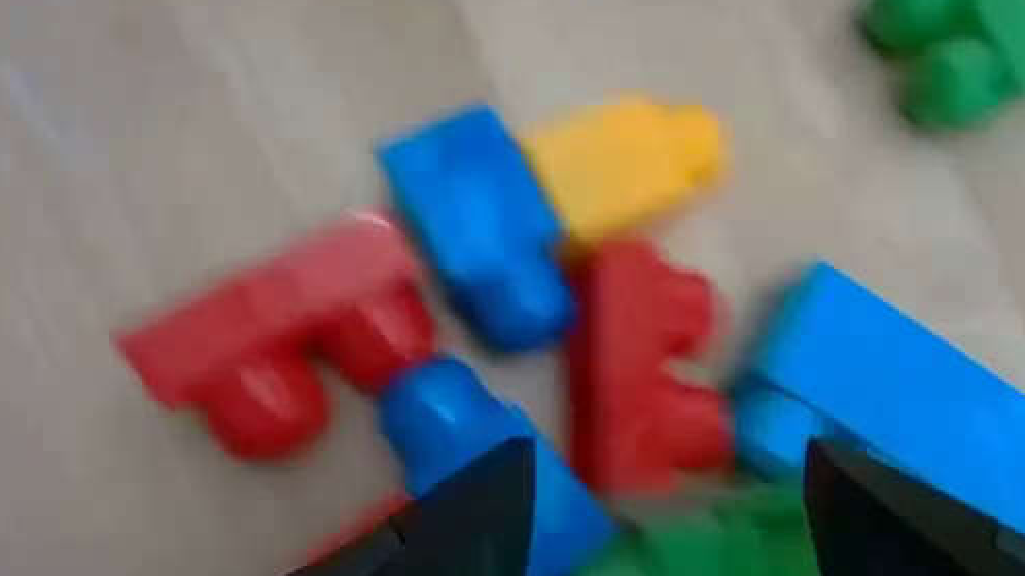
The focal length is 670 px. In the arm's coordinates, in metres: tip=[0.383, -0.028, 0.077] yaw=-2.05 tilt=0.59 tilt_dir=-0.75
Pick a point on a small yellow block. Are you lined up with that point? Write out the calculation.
Small yellow block: at (624, 159)
Going straight down, the gripper lands at: (610, 467)
Gap right in the image ≈ 0.002 m
Gap up in the image ≈ 0.080 m
Image right, in the arm's axes = (cos(yaw), sin(yaw)) = (cos(-2.05), sin(-2.05)) = (-0.461, -0.887)
Image up, in the arm's axes = (-sin(yaw), cos(yaw)) = (0.887, -0.461)
Move = gap right × image right + gap up × image up = 0.002 × (-0.461, -0.887) + 0.080 × (0.887, -0.461) = (0.070, -0.039) m
Goal = tip + move = (0.383, -0.028) + (0.070, -0.039) = (0.453, -0.067) m
Length of the move = √(0.070² + (-0.039)²) = 0.080 m
Lined up (within 0.02 m)? 0.080 ≥ 0.02, so no
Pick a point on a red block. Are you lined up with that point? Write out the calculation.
Red block: at (326, 301)
Going straight down, the gripper lands at: (610, 467)
Gap right in the image ≈ -0.068 m
Gap up in the image ≈ 0.037 m
Image right, in the arm's axes = (cos(yaw), sin(yaw)) = (cos(-2.05), sin(-2.05)) = (-0.461, -0.887)
Image up, in the arm's axes = (-sin(yaw), cos(yaw)) = (0.887, -0.461)
Move = gap right × image right + gap up × image up = -0.068 × (-0.461, -0.887) + 0.037 × (0.887, -0.461) = (0.064, 0.043) m
Goal = tip + move = (0.383, -0.028) + (0.064, 0.043) = (0.447, 0.015) m
Length of the move = √(0.064² + 0.043²) = 0.077 m
Lined up (within 0.02 m)? 0.077 ≥ 0.02, so no
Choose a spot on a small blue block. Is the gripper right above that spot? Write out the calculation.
Small blue block: at (472, 202)
Going straight down, the gripper lands at: (610, 467)
Gap right in the image ≈ -0.036 m
Gap up in the image ≈ 0.063 m
Image right, in the arm's axes = (cos(yaw), sin(yaw)) = (cos(-2.05), sin(-2.05)) = (-0.461, -0.887)
Image up, in the arm's axes = (-sin(yaw), cos(yaw)) = (0.887, -0.461)
Move = gap right × image right + gap up × image up = -0.036 × (-0.461, -0.887) + 0.063 × (0.887, -0.461) = (0.072, 0.003) m
Goal = tip + move = (0.383, -0.028) + (0.072, 0.003) = (0.455, -0.025) m
Length of the move = √(0.072² + 0.003²) = 0.072 m
Lined up (within 0.02 m)? 0.072 ≥ 0.02, so no
